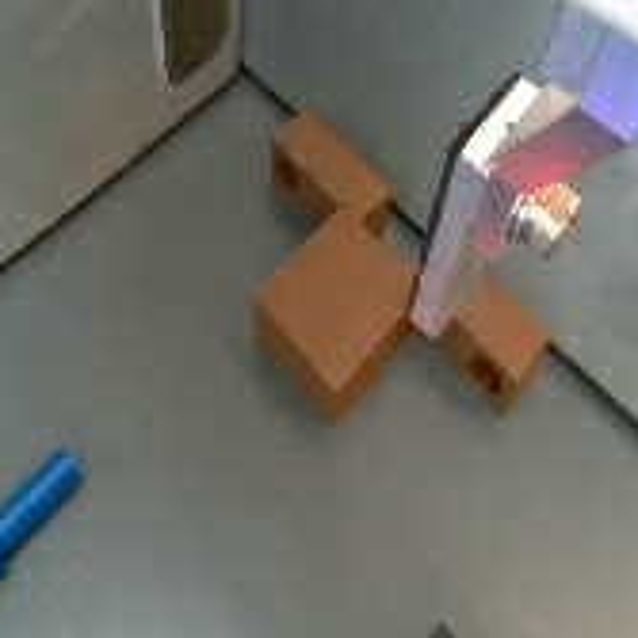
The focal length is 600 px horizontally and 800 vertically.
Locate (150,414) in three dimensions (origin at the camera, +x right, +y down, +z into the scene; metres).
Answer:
(-0.090, 0.038, 0.314)

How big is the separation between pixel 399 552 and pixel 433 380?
0.077 metres

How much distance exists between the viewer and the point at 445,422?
1.077ft

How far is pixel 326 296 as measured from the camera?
31.9 centimetres

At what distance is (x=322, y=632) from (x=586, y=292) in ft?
0.642

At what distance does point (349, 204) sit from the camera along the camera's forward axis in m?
0.350

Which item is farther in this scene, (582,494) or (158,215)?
(158,215)

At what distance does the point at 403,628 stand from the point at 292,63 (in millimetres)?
280

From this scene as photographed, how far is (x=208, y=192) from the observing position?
38.4 cm

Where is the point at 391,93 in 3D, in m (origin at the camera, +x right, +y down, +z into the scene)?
(0.046, -0.108, 0.383)

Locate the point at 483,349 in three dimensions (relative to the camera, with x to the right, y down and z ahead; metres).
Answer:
(0.083, 0.011, 0.316)

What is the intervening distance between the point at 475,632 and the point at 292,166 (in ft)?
0.703

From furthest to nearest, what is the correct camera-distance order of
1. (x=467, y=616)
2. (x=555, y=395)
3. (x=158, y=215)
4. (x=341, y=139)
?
(x=341, y=139) → (x=158, y=215) → (x=555, y=395) → (x=467, y=616)

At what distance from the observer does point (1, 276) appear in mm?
342

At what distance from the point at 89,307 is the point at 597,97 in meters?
0.303

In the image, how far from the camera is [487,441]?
1.068ft

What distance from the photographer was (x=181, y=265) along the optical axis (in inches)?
14.08

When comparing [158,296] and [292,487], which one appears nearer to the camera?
[292,487]

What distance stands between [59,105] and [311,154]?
0.157 m

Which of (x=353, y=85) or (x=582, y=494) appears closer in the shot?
(x=582, y=494)

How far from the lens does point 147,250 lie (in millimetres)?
361

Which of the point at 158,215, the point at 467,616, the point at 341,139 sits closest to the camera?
the point at 467,616

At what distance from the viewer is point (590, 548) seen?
305 mm
